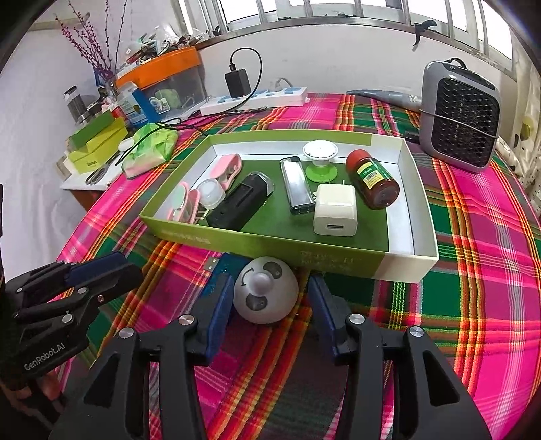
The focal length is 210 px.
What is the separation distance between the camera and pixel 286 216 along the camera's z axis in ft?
0.595

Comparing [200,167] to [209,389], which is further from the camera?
[200,167]

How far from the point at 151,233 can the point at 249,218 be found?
0.379 feet

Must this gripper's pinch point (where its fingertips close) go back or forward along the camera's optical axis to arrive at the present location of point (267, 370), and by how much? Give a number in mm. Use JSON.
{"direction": "back", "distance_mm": 22}

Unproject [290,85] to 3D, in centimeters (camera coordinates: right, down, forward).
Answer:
(5.5, -35.6, 43.4)

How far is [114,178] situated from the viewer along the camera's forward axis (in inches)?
14.30

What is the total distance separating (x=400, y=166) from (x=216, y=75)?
2.251ft

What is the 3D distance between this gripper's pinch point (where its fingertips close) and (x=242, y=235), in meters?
0.037

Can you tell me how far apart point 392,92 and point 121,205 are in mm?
551

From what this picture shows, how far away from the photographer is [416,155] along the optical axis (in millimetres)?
210

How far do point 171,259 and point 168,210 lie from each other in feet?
0.197

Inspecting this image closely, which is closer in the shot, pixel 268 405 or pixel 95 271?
pixel 268 405

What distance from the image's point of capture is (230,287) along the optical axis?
109 millimetres

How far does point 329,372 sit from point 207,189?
7.22 inches

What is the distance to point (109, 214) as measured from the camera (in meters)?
0.260

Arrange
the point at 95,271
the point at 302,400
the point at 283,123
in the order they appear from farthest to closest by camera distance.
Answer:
the point at 283,123 > the point at 95,271 > the point at 302,400

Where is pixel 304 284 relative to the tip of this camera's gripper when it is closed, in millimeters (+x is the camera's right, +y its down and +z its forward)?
(24, 3, 11)

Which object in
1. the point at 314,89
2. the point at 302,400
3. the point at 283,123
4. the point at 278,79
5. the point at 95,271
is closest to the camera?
the point at 302,400

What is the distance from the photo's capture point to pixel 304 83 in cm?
51.3

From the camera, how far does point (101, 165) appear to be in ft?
1.410

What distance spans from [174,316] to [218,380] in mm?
61

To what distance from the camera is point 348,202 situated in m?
0.152

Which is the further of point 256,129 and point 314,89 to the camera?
point 314,89

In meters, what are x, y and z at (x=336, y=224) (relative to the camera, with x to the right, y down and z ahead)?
(0.050, -0.002, 0.149)

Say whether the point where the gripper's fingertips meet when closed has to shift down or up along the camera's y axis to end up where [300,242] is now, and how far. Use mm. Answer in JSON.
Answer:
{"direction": "up", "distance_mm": 28}

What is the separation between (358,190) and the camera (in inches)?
7.18

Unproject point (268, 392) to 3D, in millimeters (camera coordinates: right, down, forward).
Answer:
(0, 101, 97)
